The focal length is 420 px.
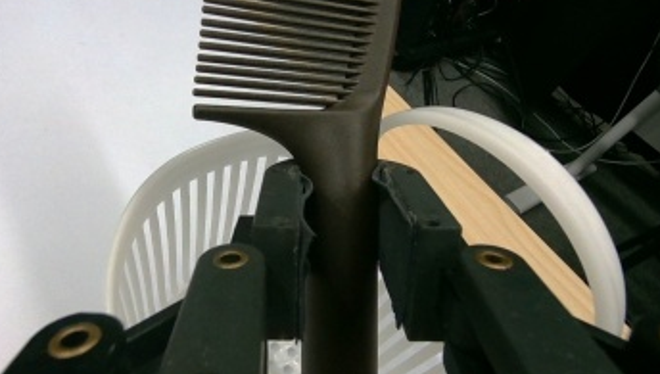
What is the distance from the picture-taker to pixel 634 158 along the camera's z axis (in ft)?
4.838

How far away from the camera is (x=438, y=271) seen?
75 millimetres

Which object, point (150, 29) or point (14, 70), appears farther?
point (150, 29)

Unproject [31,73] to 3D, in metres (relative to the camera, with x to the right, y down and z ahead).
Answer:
(-0.188, -0.071, 0.247)

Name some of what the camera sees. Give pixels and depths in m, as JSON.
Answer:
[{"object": "dark brown plastic comb", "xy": [321, 46], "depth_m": 0.088}]

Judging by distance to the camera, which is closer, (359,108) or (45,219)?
(359,108)

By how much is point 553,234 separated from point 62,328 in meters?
1.406

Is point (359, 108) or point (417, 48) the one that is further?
point (417, 48)

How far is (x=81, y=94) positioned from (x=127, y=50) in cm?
5.5

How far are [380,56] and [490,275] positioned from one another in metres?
0.048

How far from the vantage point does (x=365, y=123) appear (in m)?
0.086

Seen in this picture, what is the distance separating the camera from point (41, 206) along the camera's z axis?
0.655 ft

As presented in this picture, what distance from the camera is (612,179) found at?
150.4 cm

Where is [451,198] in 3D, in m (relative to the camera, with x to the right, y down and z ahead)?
(0.089, 0.008, 0.312)

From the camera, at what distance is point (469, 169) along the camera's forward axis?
0.345 meters

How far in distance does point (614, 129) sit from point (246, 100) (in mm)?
1486

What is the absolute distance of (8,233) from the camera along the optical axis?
7.38 inches

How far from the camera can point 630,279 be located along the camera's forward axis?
124.7 cm
